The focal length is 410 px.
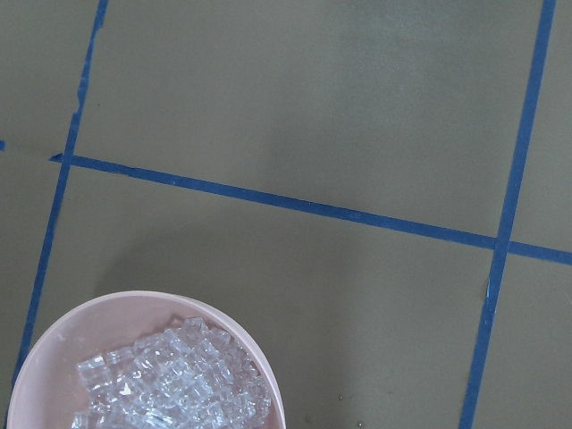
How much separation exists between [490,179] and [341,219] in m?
0.127

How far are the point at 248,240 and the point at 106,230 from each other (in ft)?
0.457

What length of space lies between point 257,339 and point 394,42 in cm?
28.8

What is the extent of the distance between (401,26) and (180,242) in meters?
0.277

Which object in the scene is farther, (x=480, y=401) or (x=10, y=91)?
(x=10, y=91)

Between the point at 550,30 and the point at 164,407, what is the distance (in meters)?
0.439

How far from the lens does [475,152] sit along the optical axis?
347 millimetres

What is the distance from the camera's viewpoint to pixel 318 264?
362mm

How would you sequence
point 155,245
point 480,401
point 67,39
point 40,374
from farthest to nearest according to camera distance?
point 67,39
point 155,245
point 480,401
point 40,374

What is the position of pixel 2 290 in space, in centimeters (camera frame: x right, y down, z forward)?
(-28.2, 7.6, 40.7)

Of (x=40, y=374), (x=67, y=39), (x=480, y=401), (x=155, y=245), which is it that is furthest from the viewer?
(x=67, y=39)

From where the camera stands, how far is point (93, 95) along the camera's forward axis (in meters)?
0.403

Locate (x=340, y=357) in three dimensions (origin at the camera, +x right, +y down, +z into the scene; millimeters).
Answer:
(45, 123, 354)

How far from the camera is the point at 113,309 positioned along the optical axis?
12.32 inches

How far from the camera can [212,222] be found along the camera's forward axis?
0.378 meters

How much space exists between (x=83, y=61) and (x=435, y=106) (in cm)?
33.8

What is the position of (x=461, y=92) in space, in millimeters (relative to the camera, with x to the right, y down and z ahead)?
(149, -103, 352)

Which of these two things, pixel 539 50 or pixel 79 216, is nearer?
pixel 539 50

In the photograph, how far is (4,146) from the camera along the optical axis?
1.363 ft

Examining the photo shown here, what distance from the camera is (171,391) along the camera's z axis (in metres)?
0.322

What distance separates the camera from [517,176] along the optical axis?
0.341 m

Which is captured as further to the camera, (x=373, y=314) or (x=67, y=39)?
(x=67, y=39)

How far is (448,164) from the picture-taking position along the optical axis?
0.350 metres
